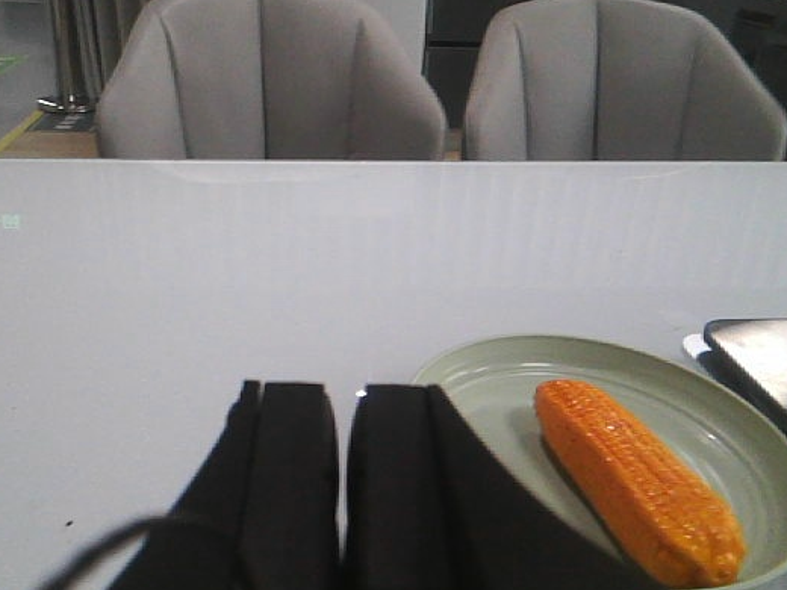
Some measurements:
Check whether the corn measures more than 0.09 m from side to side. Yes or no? no
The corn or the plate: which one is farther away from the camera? plate
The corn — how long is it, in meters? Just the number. 0.13
